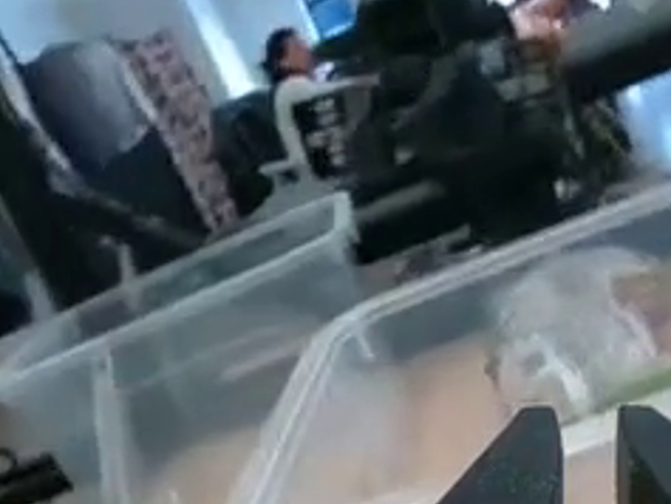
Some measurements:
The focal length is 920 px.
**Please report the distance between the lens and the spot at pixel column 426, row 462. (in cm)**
39.2 centimetres from the camera.

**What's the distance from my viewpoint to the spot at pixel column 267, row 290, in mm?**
It's roughly 593 millimetres from the lens.

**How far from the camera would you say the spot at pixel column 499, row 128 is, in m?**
Looks like 0.559 metres.

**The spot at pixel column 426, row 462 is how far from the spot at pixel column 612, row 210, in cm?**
Around 13.4 centimetres, point to point.

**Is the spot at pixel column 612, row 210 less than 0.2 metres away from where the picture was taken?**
Nope.

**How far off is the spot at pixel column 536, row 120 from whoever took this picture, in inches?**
Close to 22.1 inches.

